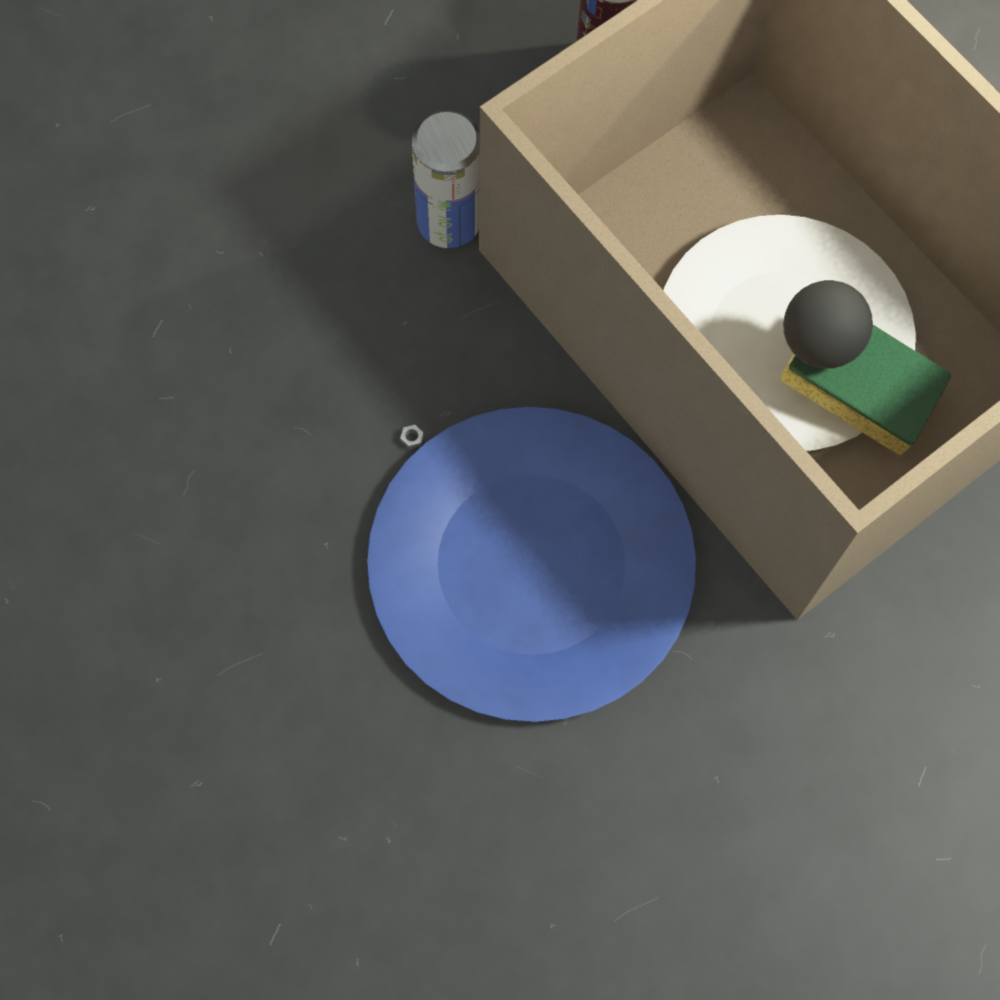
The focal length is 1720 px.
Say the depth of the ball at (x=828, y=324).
4.2 ft

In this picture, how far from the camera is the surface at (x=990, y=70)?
4.9 ft

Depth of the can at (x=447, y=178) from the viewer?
4.3 ft

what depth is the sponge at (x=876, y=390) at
4.4 ft

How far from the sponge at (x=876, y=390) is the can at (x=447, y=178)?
1.2 ft

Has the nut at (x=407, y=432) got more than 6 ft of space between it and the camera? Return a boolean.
false

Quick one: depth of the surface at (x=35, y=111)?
4.8 ft

